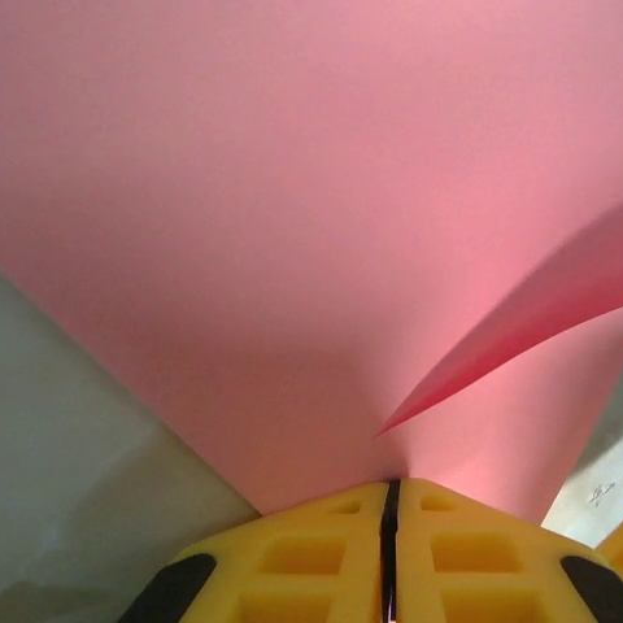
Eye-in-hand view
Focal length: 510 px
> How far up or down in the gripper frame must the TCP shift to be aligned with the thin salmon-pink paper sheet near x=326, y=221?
Up by 5.4 cm.
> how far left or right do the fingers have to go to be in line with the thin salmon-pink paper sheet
Left by 0.8 cm.
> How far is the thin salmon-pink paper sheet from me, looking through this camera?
6.5 cm.
